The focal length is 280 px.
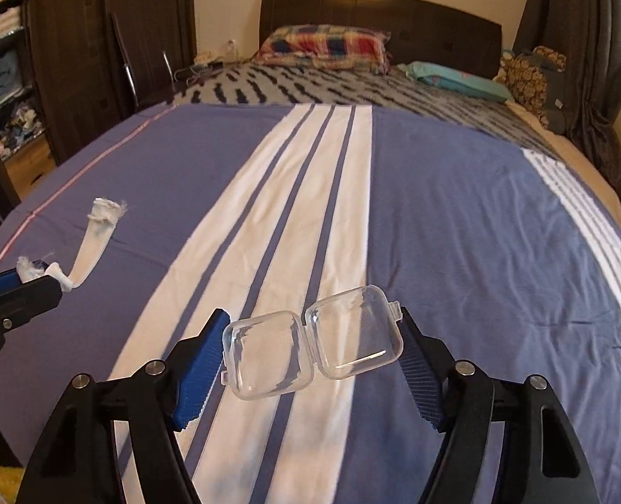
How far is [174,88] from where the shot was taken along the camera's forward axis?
1209mm

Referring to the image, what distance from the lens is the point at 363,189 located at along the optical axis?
1.195 ft

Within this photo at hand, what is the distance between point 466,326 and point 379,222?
0.16 meters

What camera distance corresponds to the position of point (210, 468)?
0.14m

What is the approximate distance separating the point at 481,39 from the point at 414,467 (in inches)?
73.94

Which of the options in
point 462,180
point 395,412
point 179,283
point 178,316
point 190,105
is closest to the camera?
point 395,412

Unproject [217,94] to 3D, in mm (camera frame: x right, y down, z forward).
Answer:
(-314, -530, 788)

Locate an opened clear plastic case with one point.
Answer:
(313, 349)

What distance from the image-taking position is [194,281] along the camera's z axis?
0.840 ft

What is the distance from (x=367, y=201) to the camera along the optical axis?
0.35 metres

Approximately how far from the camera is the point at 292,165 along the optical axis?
0.41 m

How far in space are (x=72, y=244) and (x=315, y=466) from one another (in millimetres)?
396

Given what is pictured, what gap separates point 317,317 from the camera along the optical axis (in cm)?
11.1

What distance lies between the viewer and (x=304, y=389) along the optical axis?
0.19m

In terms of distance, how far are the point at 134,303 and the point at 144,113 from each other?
0.71 meters

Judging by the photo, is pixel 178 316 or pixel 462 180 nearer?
pixel 178 316

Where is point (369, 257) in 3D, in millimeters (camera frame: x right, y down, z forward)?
(60, 5, 279)

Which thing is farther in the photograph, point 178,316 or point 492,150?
point 492,150
